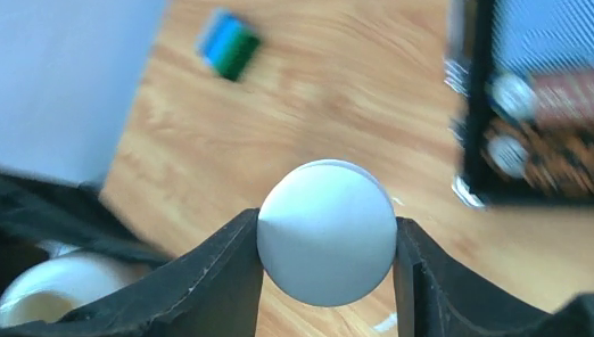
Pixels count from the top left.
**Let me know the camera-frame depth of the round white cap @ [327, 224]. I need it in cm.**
13 centimetres

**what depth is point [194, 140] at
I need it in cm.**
66 centimetres

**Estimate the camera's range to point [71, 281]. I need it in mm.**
207 millimetres

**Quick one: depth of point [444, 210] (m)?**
0.40 metres

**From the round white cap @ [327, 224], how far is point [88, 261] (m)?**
0.14 metres

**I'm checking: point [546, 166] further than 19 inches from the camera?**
nope

